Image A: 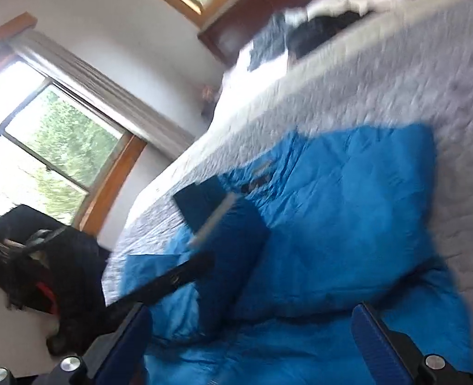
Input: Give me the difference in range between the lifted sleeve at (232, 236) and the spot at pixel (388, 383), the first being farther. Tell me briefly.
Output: Just about 19.4 cm.
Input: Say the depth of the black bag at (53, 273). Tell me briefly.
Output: Estimated at 19.7 cm.
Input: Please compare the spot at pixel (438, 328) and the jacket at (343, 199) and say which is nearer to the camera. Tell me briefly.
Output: Closer: the spot at pixel (438, 328)
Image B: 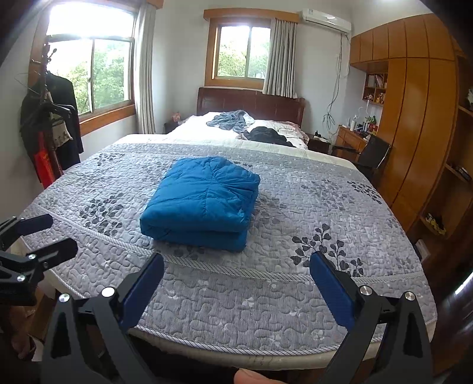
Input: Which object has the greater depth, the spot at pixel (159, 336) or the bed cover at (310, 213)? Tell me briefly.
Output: The bed cover at (310, 213) lies farther out.
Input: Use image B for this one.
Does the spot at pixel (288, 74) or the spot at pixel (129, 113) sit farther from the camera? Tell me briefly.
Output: Looks like the spot at pixel (288, 74).
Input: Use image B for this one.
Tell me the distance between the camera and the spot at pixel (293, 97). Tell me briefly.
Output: About 246.0 cm from the camera.
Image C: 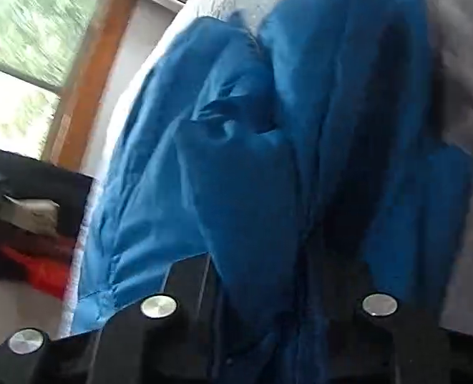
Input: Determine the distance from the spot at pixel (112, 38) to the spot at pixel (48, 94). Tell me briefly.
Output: The distance is about 43.7 cm.
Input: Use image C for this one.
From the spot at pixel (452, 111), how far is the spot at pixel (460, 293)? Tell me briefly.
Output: About 7.7 cm.
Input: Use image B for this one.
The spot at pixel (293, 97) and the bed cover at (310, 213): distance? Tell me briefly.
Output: Just about 269.7 cm.
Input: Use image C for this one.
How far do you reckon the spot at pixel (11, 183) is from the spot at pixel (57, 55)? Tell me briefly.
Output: It comes to 90.7 cm.
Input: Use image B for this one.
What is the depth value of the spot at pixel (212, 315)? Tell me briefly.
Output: 25.0 cm or so.
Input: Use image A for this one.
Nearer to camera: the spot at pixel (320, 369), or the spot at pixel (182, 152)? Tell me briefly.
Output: Going with the spot at pixel (320, 369).
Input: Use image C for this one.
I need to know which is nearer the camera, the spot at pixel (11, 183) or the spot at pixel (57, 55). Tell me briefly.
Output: Going with the spot at pixel (11, 183).
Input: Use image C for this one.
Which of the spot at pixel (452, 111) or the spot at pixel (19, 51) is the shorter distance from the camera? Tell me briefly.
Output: Going with the spot at pixel (452, 111).
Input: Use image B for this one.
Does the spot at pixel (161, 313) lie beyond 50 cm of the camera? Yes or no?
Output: no
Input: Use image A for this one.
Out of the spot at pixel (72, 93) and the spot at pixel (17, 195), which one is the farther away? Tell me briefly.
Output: It's the spot at pixel (72, 93).
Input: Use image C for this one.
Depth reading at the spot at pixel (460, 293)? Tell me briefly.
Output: I'd say 14.7 cm.
